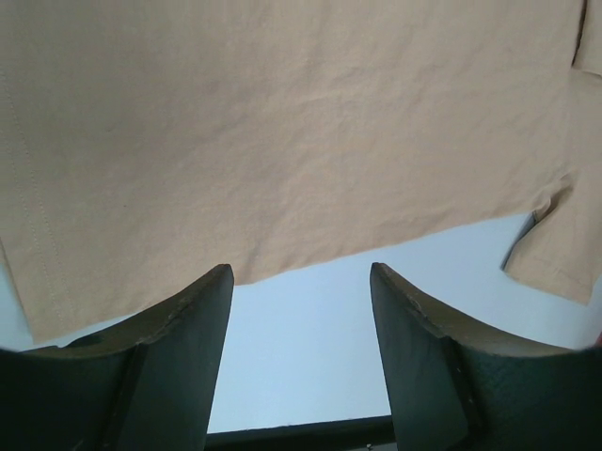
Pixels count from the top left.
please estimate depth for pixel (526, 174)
12.7 inches

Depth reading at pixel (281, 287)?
10.3 inches

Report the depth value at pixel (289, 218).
9.7 inches

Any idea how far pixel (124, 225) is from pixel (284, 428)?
8.7 inches

